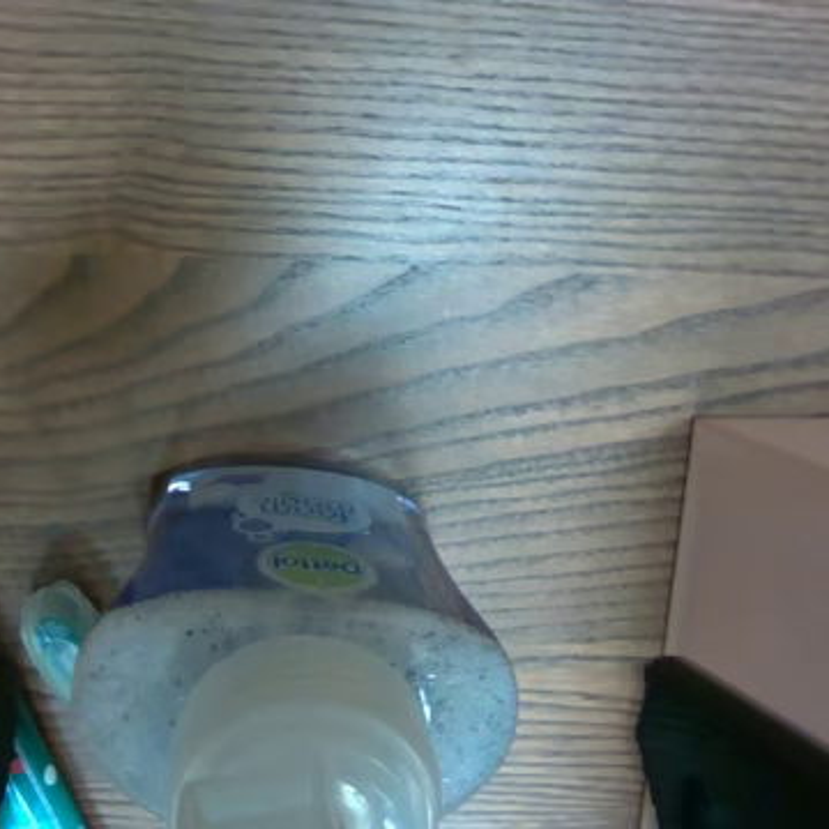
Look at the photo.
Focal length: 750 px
Q: in the cam frame, jaws up or down toward the container @ (293, 701)
A: down
Q: What's the forward offset of the container @ (293, 701) from the fingertips along the tool axis?
A: 11 millimetres
Q: Need the left-right offset of the container @ (293, 701) wrt the fingertips.
A: left: 5 millimetres
